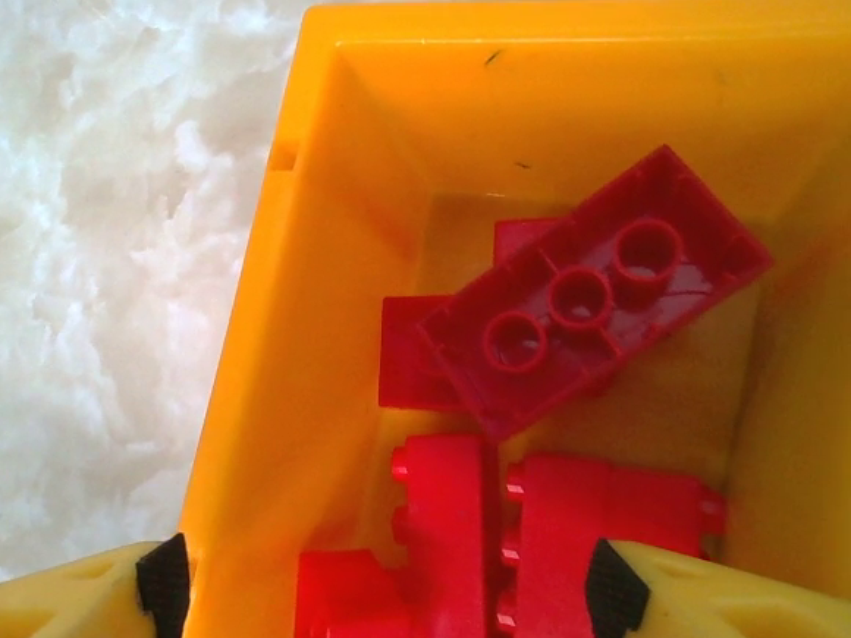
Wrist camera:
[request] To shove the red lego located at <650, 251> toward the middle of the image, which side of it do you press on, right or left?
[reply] right
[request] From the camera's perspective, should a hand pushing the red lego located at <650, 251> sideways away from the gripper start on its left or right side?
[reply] left
